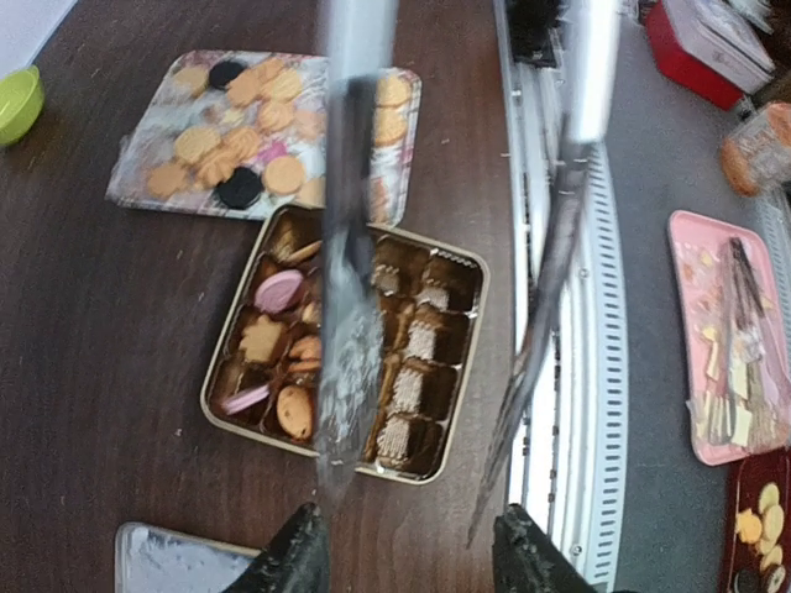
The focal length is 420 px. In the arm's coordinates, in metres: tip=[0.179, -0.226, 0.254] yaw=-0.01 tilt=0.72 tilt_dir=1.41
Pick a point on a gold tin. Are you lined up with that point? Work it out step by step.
Gold tin: at (433, 284)
Where the gripper would land if it went straight down: (373, 457)
Offset right in the image ~ 0.049 m
Offset up in the image ~ 0.145 m
Image right, in the arm's axes = (cos(yaw), sin(yaw)) = (cos(-0.01), sin(-0.01)) = (1.000, -0.010)
Image up, in the arm's axes = (-sin(yaw), cos(yaw)) = (0.010, 1.000)
Move = offset right * image right + offset up * image up = 0.049 * (1.000, -0.010) + 0.145 * (0.010, 1.000) = (0.050, 0.145) m
New position = tip + move = (0.179, -0.226) + (0.050, 0.145) = (0.229, -0.081) m
Distance to move = sqrt(0.050**2 + 0.145**2) = 0.153 m
Lined up (within 0.02 m)? 0.153 >= 0.02, so no
